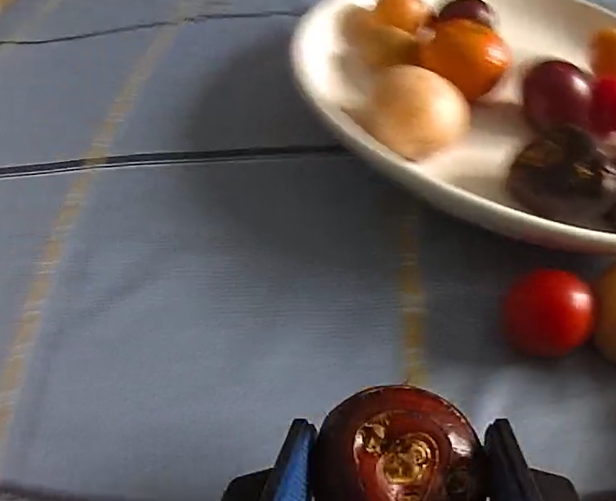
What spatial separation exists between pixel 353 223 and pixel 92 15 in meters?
0.339

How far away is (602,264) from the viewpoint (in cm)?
18.5

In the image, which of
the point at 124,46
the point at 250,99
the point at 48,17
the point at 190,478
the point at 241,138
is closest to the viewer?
the point at 190,478

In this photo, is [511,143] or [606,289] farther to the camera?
[511,143]

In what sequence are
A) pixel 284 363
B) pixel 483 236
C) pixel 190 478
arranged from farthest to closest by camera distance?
pixel 483 236, pixel 284 363, pixel 190 478

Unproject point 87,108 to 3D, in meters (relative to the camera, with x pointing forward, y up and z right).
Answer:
(0.278, 0.088, -0.136)

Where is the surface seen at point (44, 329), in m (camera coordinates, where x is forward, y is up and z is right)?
(0.184, -0.028, -0.109)

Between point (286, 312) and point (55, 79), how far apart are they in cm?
25.7

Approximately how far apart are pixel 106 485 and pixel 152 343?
2.14 inches

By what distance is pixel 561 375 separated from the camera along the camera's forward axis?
0.515 ft

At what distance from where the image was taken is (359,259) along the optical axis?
0.639ft

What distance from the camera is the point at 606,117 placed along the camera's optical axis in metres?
0.218

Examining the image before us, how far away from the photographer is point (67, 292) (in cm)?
19.4

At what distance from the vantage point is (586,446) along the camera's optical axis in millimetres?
140

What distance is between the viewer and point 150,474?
14.6 cm

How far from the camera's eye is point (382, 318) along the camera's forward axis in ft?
0.581

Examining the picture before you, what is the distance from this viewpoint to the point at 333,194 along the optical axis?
0.218 m

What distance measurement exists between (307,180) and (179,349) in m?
0.094

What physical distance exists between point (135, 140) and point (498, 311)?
7.82 inches

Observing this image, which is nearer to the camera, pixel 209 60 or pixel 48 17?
pixel 209 60

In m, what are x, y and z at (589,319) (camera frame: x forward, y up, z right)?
(0.147, -0.022, 0.093)

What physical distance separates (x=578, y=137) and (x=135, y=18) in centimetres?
34.4
